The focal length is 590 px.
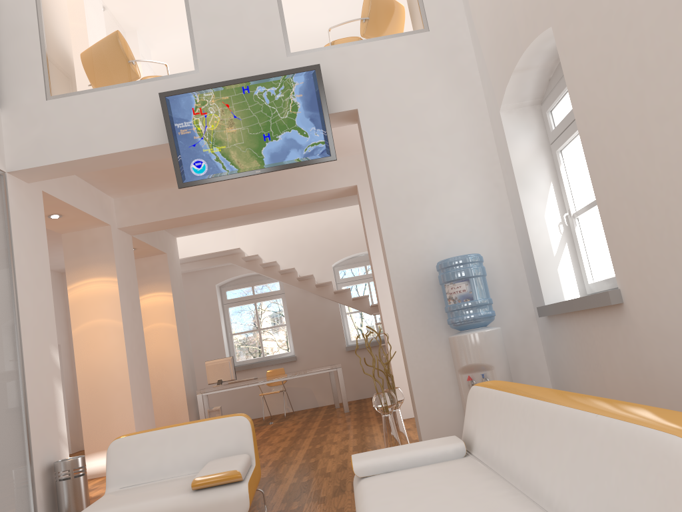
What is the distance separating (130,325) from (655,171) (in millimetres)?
6427

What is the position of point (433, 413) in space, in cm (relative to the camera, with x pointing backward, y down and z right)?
(-480, 127, 75)

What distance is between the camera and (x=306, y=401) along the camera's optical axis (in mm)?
11090

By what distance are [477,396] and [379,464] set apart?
0.56 metres

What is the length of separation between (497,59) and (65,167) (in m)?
3.86

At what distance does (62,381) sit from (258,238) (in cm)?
447

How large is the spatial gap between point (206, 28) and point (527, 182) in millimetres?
3163

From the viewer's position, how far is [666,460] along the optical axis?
3.90 feet

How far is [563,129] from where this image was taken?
4.47 metres

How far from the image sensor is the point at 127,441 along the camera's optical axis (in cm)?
371

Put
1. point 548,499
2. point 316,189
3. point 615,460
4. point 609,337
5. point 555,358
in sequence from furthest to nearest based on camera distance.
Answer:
point 316,189 → point 555,358 → point 609,337 → point 548,499 → point 615,460

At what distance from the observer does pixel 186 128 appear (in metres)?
5.04

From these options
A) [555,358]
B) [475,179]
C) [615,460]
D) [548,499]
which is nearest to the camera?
[615,460]

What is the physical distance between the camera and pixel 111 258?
7366 millimetres

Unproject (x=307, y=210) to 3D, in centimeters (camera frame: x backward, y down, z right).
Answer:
(-1014, -78, -58)

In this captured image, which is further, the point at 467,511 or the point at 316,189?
the point at 316,189

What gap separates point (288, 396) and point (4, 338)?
623 centimetres

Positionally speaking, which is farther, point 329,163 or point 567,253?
point 329,163

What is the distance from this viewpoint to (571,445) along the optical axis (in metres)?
1.65

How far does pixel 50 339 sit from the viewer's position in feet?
17.9

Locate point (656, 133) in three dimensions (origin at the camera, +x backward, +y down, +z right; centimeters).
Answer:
(-268, -56, 143)

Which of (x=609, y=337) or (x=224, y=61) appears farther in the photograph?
(x=224, y=61)

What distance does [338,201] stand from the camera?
9.94 metres
